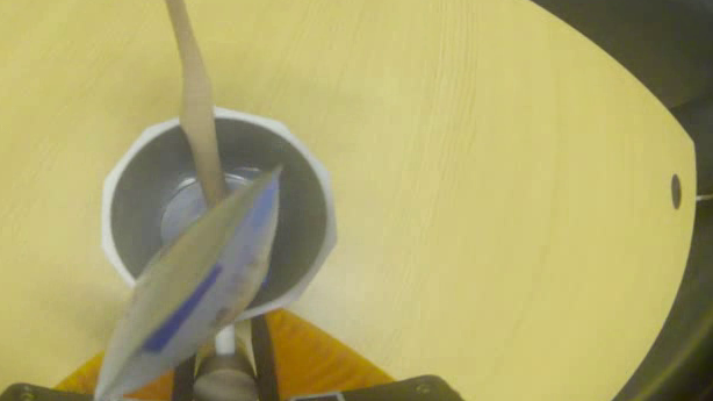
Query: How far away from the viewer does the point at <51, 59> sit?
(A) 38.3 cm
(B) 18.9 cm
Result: (B)
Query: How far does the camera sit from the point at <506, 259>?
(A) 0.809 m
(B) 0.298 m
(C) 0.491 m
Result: (B)
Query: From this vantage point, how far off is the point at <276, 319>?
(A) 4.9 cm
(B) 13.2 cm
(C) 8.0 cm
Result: (B)
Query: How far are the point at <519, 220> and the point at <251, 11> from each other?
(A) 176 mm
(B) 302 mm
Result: (B)
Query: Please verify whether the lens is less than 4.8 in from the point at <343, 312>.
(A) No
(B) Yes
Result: (A)
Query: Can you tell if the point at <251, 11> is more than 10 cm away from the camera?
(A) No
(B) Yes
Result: (B)
